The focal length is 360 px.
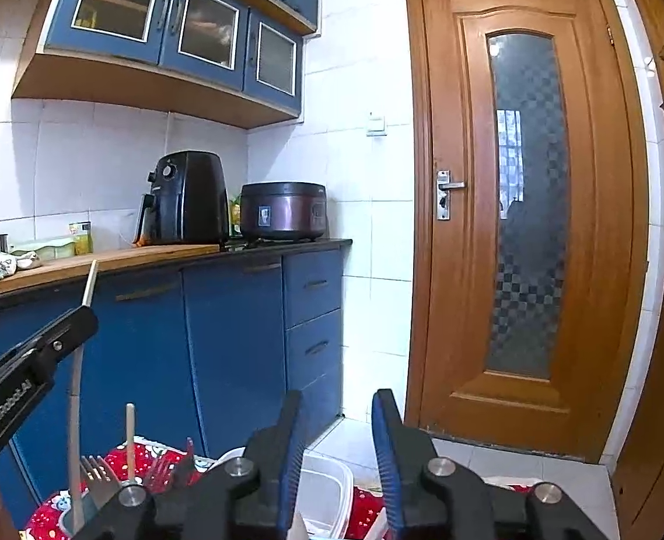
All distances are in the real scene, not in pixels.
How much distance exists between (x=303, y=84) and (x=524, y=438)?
1.722m

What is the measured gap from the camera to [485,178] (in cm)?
113.4

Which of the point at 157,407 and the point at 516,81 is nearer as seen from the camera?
the point at 157,407

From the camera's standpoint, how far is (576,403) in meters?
1.019

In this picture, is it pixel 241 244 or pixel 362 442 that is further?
pixel 362 442

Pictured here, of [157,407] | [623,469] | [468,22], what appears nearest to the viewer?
[157,407]

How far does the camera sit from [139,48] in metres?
0.732

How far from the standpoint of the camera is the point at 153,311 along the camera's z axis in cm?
67.4

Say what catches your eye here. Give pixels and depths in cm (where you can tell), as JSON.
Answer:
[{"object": "air fryer", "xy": [187, 195], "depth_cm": 92.6}, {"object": "chopstick", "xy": [76, 429]}, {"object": "wooden door", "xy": [528, 208], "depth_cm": 107.8}, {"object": "white plastic tub", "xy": [329, 487], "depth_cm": 29.2}, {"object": "red flowered cloth", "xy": [49, 516]}]

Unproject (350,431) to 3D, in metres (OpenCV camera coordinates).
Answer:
(0.077, 0.679, 1.400)

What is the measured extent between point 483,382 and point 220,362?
939 mm

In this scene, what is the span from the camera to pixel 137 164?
1.094 metres

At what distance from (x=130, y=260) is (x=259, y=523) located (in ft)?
2.184

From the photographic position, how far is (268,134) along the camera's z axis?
1533mm

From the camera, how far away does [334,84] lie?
1357mm

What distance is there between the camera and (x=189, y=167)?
3.048 ft

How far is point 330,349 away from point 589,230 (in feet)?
3.491

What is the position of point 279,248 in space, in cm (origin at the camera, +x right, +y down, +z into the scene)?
(-14.9, -6.3, 102.1)
